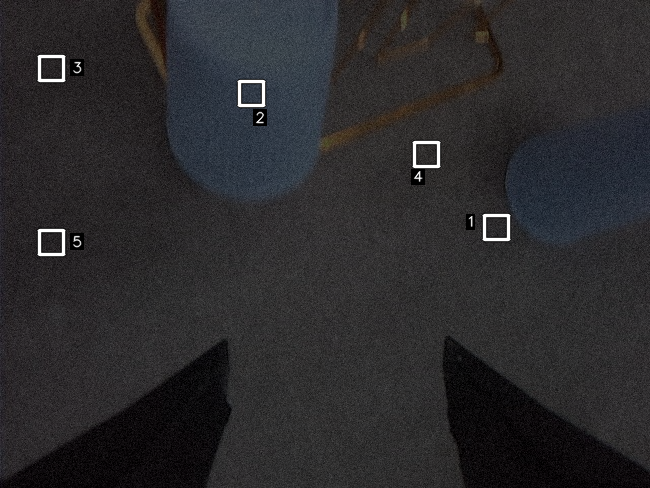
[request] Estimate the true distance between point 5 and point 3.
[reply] Roughly 4.1 inches.
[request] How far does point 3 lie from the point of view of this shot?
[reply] 10.9 inches.
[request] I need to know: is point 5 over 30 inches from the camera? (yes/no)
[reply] no
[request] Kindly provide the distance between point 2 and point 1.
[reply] Around 8.9 inches, point to point.
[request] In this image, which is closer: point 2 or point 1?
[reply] That would be point 2.
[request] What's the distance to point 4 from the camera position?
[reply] I'd say 13.0 inches.
